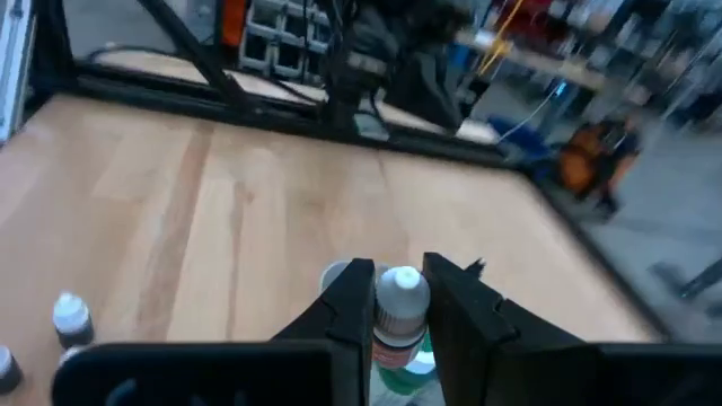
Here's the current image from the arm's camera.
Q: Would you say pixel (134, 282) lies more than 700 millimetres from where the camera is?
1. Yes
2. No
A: 2
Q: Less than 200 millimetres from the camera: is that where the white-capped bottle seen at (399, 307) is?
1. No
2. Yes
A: 2
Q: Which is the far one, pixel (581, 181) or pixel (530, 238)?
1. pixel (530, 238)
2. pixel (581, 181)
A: 2
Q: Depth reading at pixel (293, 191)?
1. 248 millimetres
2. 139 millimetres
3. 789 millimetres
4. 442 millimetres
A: 4
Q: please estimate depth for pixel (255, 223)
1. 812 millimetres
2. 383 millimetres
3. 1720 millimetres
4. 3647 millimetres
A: 2
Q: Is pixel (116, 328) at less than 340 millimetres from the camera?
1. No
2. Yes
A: 2
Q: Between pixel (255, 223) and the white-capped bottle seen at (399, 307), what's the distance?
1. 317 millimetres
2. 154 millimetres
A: 1
